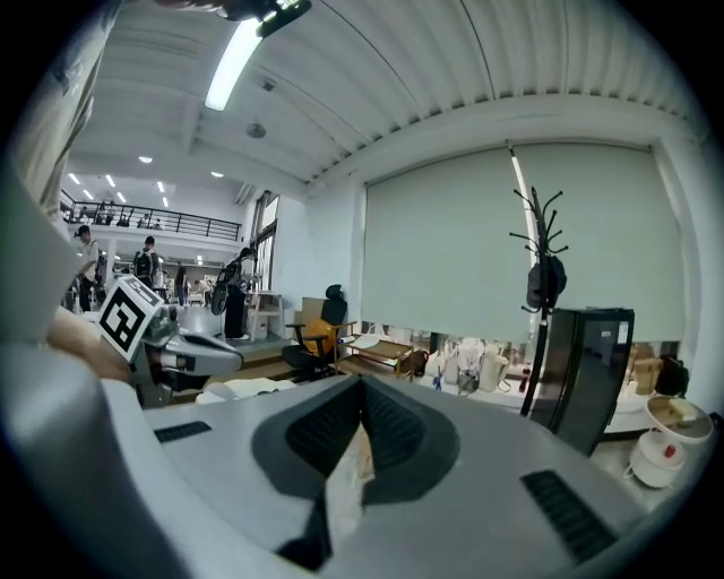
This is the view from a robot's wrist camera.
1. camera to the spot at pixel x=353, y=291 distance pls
2.06 meters
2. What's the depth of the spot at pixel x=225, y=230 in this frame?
6.08 meters
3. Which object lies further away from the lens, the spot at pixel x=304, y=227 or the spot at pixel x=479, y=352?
the spot at pixel x=304, y=227
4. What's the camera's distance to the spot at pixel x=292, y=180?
2.47 meters
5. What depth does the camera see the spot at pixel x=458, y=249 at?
1.46 meters
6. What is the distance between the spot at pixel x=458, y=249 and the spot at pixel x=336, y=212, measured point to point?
1.66 meters
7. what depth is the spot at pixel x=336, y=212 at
2.25 meters
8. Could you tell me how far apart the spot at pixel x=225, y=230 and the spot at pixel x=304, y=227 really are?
6.28 meters
